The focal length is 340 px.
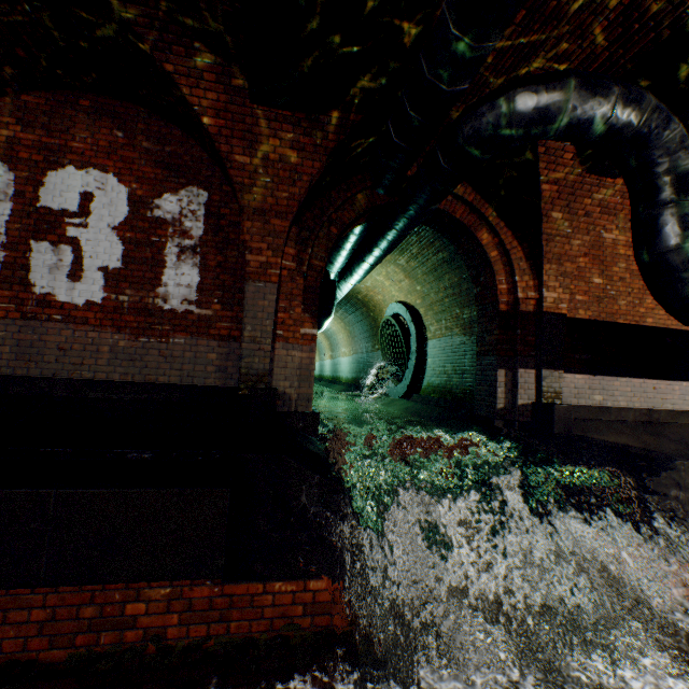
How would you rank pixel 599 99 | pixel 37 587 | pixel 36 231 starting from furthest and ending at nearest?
pixel 36 231 → pixel 599 99 → pixel 37 587

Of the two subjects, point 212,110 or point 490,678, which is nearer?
point 490,678

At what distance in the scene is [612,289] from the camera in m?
6.60

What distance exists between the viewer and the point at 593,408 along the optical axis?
20.4 feet

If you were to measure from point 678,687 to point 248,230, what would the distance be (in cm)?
732

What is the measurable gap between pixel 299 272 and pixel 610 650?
5.69 metres

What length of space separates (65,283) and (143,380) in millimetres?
1681

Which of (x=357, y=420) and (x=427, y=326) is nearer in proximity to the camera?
(x=357, y=420)

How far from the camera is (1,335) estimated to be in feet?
14.9

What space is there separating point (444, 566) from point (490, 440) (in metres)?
2.96

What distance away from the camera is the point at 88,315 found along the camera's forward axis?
4.75m

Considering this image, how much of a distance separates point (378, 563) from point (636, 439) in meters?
5.23

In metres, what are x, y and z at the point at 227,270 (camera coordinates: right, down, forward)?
(-1.75, -1.11, 5.17)

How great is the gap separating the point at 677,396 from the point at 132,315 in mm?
9786

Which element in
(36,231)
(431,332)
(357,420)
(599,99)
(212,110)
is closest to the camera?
(599,99)

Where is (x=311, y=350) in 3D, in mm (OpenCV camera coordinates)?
(-515, 93, 5398)

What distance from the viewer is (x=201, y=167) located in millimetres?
5203

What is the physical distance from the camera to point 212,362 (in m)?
5.04

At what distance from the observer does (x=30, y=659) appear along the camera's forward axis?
8.15ft

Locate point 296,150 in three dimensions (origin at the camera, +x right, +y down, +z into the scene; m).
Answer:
(-0.66, -2.67, 4.73)

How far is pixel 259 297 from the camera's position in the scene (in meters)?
5.04

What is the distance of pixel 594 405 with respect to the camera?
20.8 ft

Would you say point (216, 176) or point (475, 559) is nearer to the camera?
point (475, 559)
